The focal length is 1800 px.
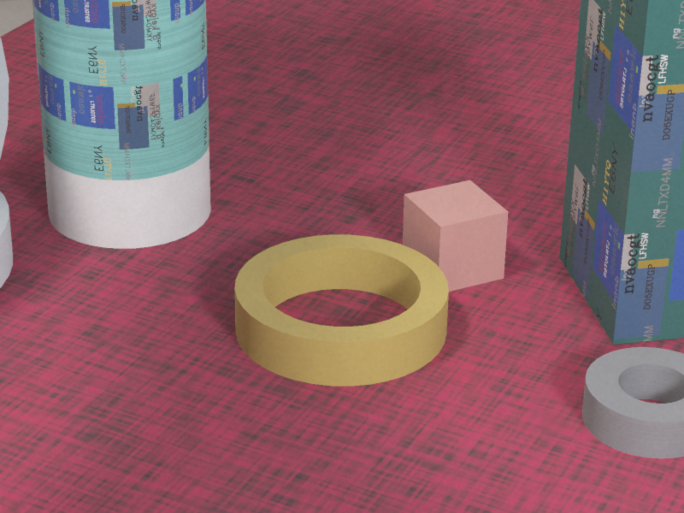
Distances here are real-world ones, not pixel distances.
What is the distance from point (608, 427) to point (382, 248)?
0.17 m

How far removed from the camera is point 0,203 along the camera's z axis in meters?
0.91

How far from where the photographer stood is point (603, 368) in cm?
81.4

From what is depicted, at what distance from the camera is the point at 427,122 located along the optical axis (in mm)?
1085

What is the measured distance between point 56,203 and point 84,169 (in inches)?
1.44

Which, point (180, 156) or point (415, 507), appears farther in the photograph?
point (180, 156)

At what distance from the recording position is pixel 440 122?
3.562 ft

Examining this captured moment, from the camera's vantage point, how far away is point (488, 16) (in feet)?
4.06

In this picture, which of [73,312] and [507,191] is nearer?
[73,312]

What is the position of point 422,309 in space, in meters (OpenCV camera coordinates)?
(0.038, 0.025, 0.847)

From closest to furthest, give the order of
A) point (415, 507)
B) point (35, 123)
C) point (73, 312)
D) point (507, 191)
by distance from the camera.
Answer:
point (415, 507)
point (73, 312)
point (507, 191)
point (35, 123)

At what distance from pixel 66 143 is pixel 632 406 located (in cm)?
32.6

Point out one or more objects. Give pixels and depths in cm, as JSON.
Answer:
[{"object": "cube", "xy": [457, 232], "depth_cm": 89.4}]

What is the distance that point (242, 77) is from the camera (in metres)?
1.14

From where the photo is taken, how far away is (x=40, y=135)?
1062mm

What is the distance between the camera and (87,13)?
2.890ft

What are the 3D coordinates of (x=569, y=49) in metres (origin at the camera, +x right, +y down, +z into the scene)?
(0.150, -0.137, 1.189)

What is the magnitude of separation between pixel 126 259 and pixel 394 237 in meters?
0.14
